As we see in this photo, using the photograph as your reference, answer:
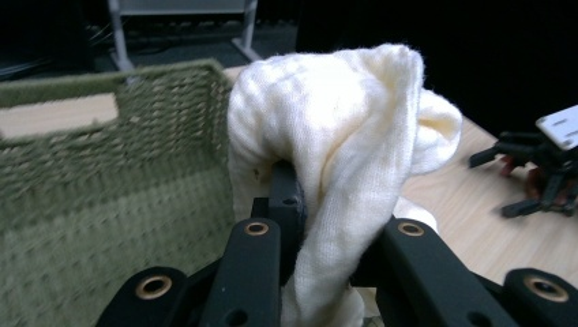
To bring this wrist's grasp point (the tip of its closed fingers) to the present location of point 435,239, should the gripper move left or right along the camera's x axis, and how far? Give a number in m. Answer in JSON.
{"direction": "right", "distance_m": 0.025}

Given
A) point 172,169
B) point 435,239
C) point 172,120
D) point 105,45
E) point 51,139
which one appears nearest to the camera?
point 435,239

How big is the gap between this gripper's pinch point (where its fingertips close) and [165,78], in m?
0.220

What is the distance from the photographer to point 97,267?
24.8 cm

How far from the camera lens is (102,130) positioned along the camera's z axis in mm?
273

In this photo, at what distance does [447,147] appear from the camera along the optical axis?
0.098 metres

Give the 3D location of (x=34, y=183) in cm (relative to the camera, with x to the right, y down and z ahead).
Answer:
(-23.6, 1.8, 27.2)

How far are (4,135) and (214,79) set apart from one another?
23.7 centimetres

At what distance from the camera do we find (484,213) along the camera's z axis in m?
0.406

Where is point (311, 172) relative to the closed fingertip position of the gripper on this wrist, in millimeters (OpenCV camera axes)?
(-3, -5, -27)

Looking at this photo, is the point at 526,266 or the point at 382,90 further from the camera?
the point at 526,266

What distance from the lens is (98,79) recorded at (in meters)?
0.239

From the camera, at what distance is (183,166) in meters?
0.339

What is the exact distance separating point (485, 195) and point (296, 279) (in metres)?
0.461

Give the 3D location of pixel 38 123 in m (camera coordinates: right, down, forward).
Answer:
(-0.287, -0.047, 0.337)

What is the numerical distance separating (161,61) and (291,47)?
3.063 ft

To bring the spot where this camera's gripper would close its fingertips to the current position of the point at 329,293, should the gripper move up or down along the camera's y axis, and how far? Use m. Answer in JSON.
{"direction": "down", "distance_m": 0.026}

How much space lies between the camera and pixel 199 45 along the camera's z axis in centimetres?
186.4

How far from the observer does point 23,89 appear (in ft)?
0.703

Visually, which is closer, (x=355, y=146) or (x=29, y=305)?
(x=355, y=146)

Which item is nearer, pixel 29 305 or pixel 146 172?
pixel 29 305

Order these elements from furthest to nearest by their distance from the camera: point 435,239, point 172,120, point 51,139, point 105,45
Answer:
point 105,45, point 172,120, point 51,139, point 435,239

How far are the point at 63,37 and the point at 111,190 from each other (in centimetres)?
127.1

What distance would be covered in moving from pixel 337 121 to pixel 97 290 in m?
0.254

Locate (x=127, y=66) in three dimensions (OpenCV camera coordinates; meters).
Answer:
(-0.817, -0.494, 1.485)

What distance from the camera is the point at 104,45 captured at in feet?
5.221

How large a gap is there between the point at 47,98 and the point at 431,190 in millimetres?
439
